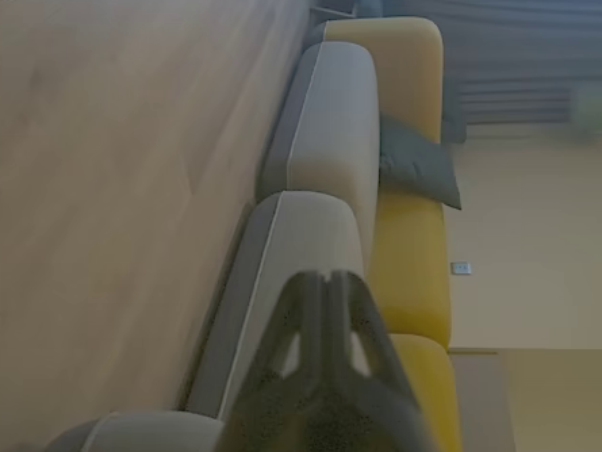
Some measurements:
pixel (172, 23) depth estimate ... 1.4 m.
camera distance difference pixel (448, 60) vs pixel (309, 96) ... 1.4 m.
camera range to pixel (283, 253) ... 1.8 m.
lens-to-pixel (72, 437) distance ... 0.8 m.
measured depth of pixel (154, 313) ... 1.3 m.
